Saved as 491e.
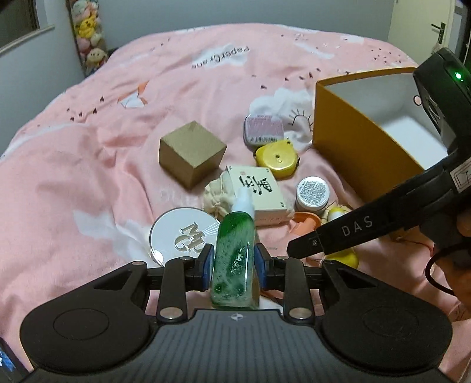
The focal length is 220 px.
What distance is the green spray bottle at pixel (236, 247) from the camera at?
around 13.4 centimeters
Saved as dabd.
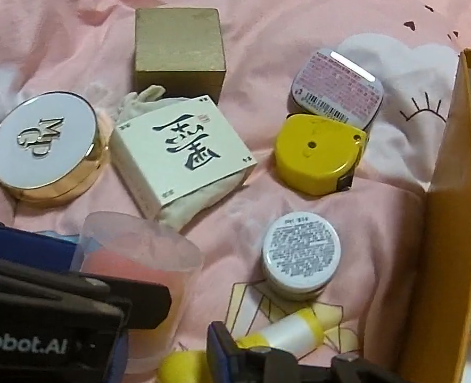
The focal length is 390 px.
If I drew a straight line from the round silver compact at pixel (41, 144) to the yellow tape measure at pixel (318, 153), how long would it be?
around 16.3 centimeters
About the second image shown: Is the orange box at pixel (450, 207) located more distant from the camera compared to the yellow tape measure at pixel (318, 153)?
nope
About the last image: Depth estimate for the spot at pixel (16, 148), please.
around 21.3 centimeters
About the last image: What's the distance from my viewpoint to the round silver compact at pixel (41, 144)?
around 21.5 centimeters
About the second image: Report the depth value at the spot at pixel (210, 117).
around 23.7 centimeters
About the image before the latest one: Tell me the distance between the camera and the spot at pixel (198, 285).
around 10.1 centimeters
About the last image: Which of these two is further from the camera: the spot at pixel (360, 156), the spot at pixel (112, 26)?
the spot at pixel (112, 26)
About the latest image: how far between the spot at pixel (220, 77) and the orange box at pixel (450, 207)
around 15.9 centimeters
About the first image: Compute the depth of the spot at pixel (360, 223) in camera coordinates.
around 9.7 centimeters
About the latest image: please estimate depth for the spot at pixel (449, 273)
around 13.5 centimeters
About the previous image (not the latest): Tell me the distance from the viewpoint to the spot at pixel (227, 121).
around 30.5 centimeters
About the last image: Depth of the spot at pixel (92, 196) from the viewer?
around 22.4 centimeters
